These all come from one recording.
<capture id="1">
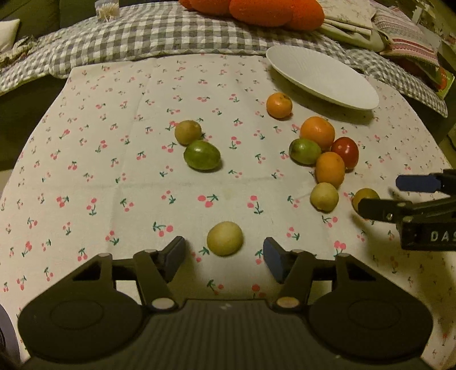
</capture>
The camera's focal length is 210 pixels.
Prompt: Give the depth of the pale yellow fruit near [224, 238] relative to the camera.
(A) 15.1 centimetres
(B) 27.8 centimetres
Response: A

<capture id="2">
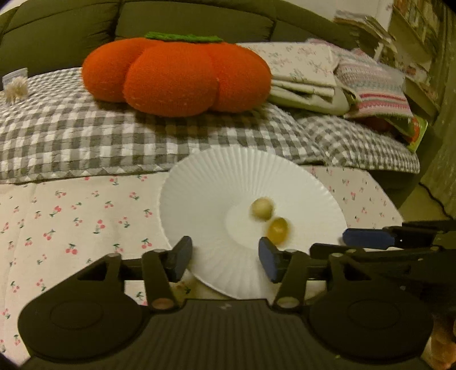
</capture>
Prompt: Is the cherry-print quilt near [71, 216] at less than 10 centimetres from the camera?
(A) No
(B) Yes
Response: A

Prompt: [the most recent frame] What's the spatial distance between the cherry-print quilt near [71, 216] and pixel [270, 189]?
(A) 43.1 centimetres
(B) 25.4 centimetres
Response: B

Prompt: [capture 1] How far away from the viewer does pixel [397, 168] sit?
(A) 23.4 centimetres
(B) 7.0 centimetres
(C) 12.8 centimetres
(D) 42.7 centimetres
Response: A

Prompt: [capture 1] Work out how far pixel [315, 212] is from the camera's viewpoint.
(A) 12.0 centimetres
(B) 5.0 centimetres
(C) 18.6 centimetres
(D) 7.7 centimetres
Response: C

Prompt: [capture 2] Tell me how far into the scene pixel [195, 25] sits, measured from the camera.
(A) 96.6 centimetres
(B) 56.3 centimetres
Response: B

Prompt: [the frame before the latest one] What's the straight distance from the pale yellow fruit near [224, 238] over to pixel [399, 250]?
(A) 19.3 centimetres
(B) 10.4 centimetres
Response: A

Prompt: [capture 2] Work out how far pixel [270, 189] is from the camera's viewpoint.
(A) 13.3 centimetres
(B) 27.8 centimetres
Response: B

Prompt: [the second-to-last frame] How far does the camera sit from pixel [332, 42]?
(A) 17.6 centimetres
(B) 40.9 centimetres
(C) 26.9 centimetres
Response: B

